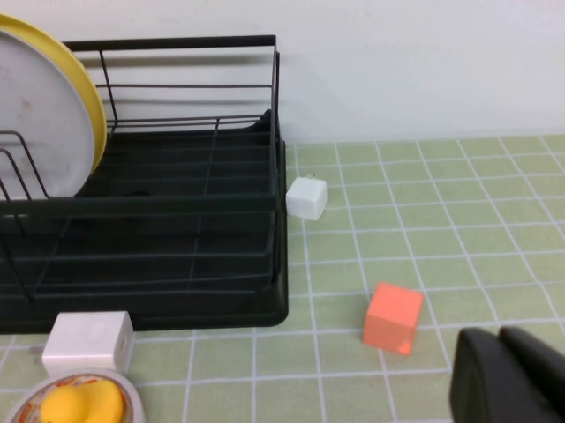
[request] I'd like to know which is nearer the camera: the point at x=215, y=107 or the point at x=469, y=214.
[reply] the point at x=469, y=214
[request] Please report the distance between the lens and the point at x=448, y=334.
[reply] 43.8 cm
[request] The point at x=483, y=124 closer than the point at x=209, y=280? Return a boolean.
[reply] false
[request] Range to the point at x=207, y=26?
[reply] 59.5 cm
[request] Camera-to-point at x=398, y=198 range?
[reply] 57.2 cm
